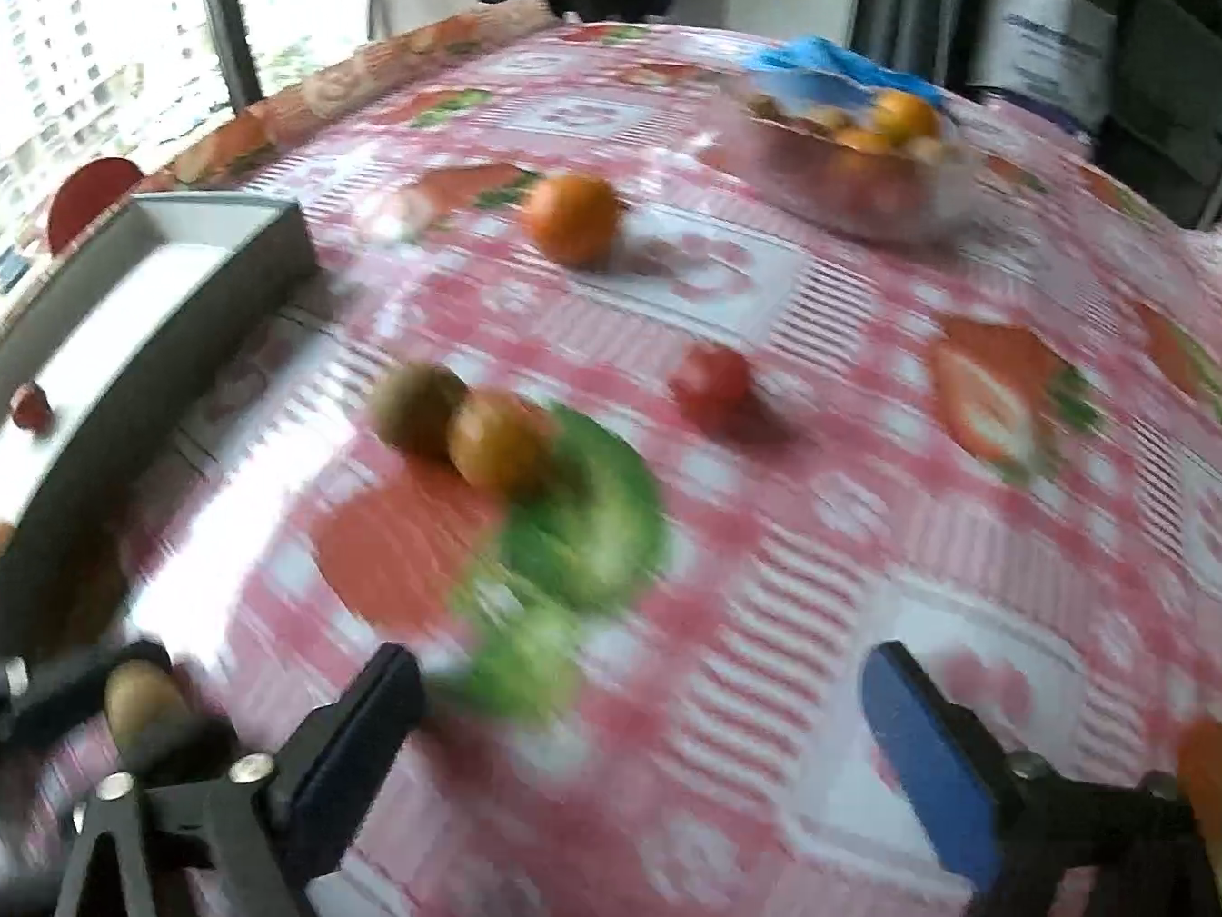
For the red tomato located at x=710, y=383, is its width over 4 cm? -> no
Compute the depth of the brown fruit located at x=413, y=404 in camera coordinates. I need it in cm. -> Estimated at 13.0 cm.
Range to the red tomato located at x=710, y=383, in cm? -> It's about 13.7 cm away.
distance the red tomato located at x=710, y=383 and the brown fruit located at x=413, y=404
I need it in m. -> About 0.074 m apart.
